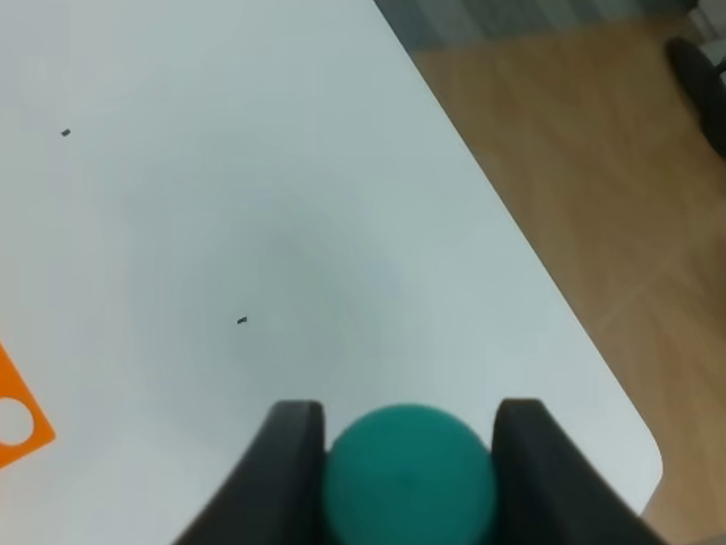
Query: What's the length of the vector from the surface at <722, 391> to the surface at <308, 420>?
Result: 273 cm.
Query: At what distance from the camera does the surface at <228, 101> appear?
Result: 50 cm.
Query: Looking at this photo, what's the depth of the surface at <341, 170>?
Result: 53 cm.
